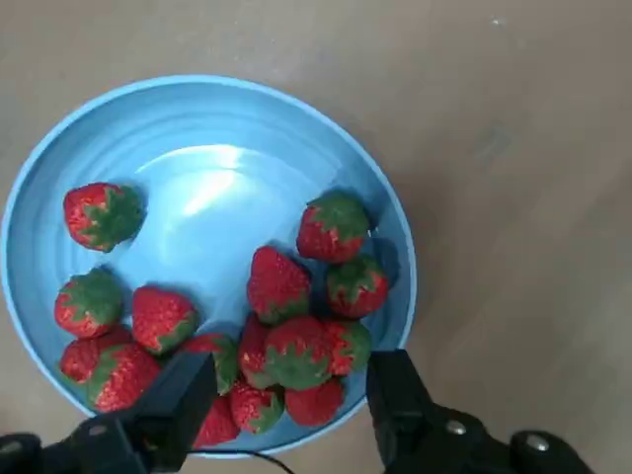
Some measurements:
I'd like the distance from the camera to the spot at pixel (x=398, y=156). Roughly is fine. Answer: 8in
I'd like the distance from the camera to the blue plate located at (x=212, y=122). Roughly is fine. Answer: 7in
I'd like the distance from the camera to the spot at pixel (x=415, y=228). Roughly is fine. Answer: 8in
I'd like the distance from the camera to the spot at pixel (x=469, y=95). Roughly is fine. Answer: 7in
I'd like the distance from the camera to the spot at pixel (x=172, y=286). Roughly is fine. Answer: 8in
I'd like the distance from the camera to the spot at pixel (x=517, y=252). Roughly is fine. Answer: 8in
